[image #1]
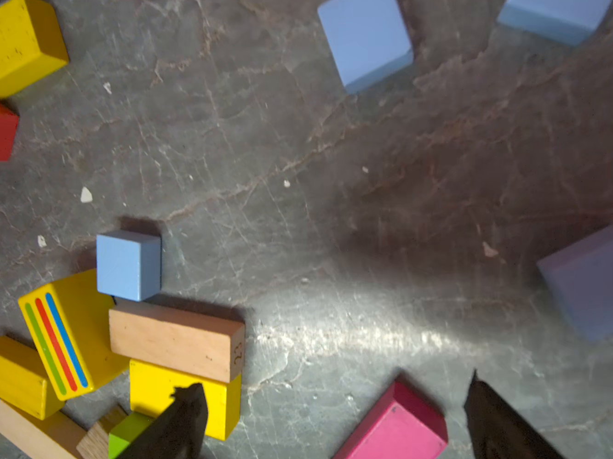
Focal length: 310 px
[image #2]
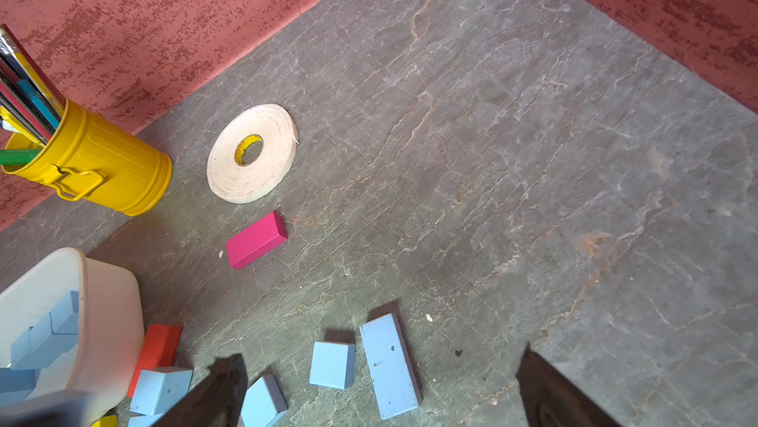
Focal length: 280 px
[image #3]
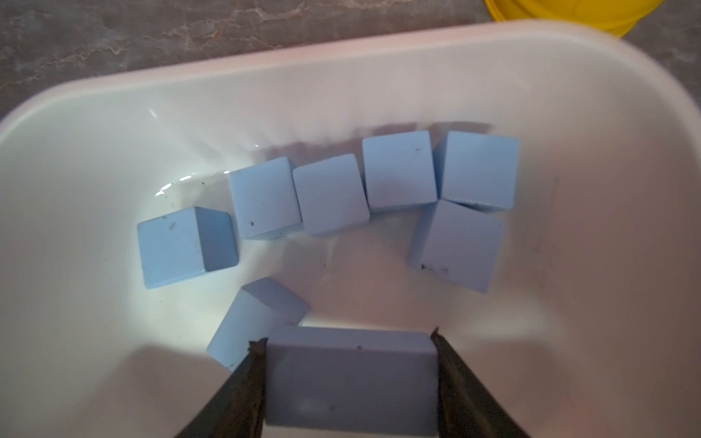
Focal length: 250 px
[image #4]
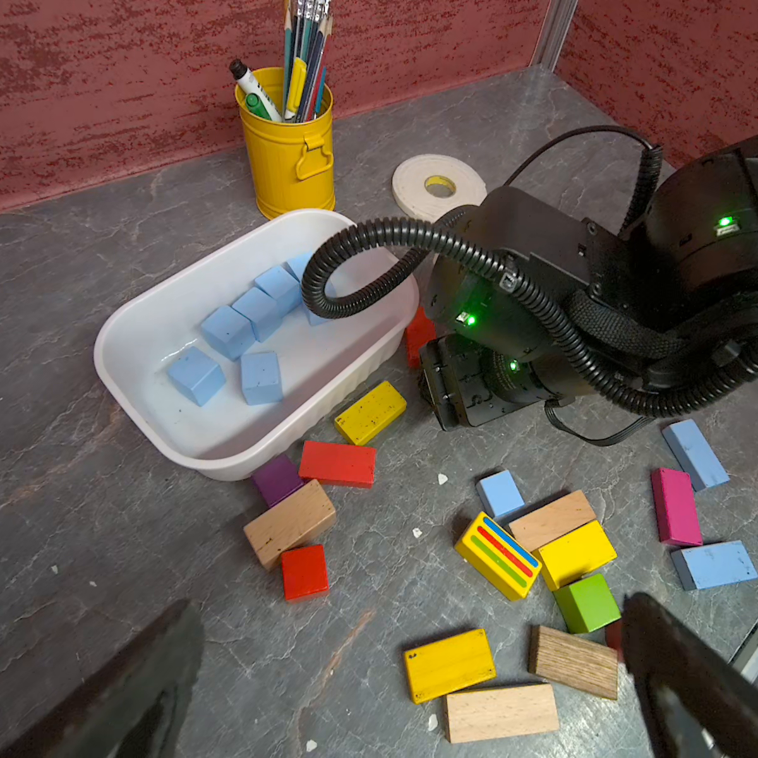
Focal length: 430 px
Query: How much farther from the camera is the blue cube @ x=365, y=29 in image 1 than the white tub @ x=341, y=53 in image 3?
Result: 4.0 centimetres.
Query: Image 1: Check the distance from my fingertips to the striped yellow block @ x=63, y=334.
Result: 15.3 centimetres.
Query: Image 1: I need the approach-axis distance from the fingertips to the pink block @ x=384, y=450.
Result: 2.0 centimetres.
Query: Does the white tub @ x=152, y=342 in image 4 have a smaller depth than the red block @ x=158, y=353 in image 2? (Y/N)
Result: N.
